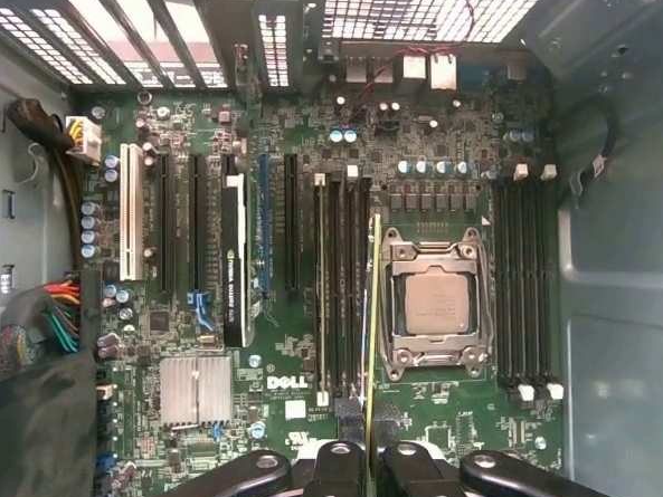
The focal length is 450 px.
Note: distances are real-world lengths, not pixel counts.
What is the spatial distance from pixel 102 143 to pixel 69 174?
1.17 inches

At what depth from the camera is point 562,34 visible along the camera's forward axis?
23.8 centimetres

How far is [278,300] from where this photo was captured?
0.297m

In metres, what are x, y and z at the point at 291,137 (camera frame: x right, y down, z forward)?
(-0.027, -0.075, 0.302)

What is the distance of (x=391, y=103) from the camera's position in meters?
0.304

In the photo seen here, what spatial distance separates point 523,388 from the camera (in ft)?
0.956

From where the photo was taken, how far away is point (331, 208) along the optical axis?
0.978ft

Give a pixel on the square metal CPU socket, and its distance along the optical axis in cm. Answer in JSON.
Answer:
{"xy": [437, 306], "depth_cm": 29.6}

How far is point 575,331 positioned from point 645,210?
0.096 meters

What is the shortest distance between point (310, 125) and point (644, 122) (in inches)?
7.75

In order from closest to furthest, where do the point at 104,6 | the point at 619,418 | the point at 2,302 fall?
1. the point at 104,6
2. the point at 2,302
3. the point at 619,418

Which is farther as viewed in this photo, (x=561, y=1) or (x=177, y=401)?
(x=177, y=401)

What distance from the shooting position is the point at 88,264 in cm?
28.4

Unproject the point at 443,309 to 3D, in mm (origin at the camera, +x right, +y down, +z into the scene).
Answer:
(75, 41, 296)

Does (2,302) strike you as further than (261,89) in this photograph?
No

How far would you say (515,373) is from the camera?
30.1 centimetres

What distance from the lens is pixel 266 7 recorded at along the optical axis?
0.199 m

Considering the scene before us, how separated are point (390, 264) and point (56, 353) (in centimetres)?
20.8
